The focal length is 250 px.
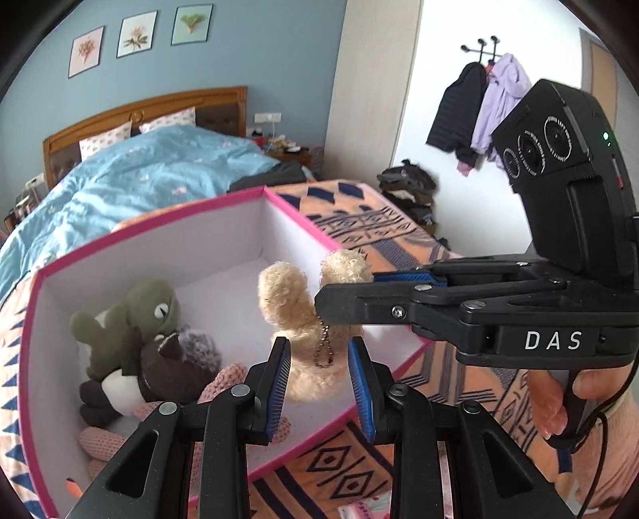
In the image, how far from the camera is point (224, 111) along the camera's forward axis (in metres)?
1.45

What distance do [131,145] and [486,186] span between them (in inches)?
83.80

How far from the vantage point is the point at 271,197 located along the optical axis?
10.17 inches

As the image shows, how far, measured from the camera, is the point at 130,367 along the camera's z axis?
139 millimetres

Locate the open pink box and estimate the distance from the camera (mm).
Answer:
(152,230), 205 mm

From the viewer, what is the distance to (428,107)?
48.23 inches

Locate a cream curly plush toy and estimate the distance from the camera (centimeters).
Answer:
[298,315], 11.9 centimeters

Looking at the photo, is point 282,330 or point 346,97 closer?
point 282,330

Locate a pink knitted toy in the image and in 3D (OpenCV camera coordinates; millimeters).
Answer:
(224, 379), at (-64, 64, 144)

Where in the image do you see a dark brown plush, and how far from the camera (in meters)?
(172, 367), 0.142 meters

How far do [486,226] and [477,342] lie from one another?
154.6 centimetres

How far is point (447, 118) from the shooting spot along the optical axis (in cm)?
110.3

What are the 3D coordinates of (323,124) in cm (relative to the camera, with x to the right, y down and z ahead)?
(1.9, -152.8, 203.7)

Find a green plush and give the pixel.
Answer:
(132, 319)

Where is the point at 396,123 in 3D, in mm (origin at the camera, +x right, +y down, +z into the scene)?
(552, -1158, 1474)

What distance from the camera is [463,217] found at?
1.34m

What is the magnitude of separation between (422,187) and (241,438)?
5.256ft

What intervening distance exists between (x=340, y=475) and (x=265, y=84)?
2.30 meters

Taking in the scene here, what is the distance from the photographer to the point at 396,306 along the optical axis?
0.296 feet

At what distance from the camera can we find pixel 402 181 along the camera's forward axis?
138.1 centimetres

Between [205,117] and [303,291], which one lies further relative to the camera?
[205,117]

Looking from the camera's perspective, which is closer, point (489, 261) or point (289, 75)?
point (489, 261)
